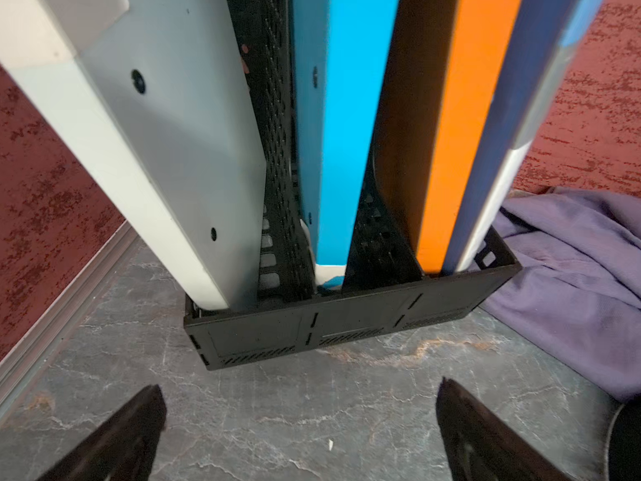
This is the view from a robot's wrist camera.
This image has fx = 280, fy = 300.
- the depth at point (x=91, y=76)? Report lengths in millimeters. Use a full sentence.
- Seen from the camera, point (x=91, y=76) lies at a depth of 80 millimeters.
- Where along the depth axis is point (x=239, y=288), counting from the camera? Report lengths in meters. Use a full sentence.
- Point (x=239, y=288) has a depth from the camera of 0.213 meters.
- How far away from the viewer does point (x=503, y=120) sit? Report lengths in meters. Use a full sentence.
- Seen from the camera, point (x=503, y=120) lies at a depth of 0.133 meters.
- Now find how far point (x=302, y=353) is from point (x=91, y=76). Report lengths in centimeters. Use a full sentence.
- The real-world distance between point (x=91, y=76) and point (x=302, y=353) is approximately 22.8 centimeters.
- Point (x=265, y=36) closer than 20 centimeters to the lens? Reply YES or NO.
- NO
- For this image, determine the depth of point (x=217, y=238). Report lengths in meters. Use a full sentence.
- Point (x=217, y=238) is at a depth of 0.176 meters.
